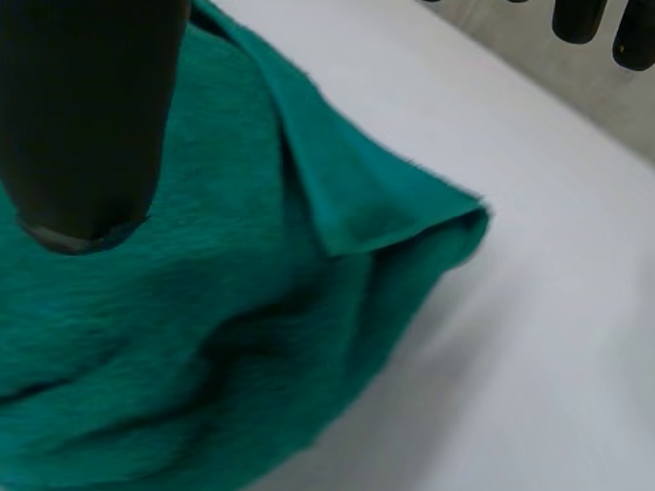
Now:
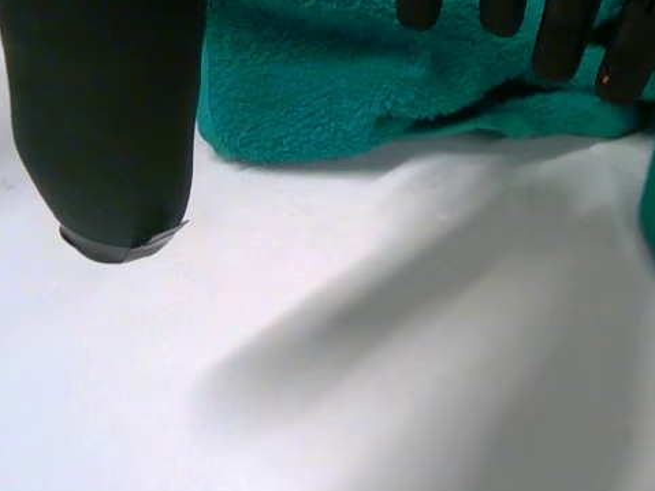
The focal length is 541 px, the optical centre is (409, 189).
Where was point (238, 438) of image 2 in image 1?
out of view
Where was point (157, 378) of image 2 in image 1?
out of view
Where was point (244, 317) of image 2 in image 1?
out of view
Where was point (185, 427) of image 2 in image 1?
out of view
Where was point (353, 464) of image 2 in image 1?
out of view
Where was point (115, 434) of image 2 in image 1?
out of view
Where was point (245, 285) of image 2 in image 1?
out of view
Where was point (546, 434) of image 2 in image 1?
out of view
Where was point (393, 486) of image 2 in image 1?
out of view
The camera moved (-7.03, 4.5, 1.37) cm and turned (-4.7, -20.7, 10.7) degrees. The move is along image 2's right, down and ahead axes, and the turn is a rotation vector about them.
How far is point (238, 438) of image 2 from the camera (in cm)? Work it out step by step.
In image 1: out of view, so can't triangulate
Estimated depth: about 19.2 cm
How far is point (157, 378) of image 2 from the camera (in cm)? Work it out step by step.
In image 1: out of view, so can't triangulate
Estimated depth: about 20.7 cm
